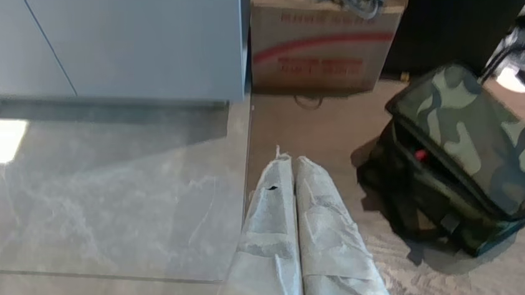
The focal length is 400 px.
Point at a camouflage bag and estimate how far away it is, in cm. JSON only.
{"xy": [468, 174], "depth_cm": 66.8}
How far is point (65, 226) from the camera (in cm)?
79.0
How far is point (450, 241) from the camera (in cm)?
78.7
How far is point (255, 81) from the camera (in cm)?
96.2
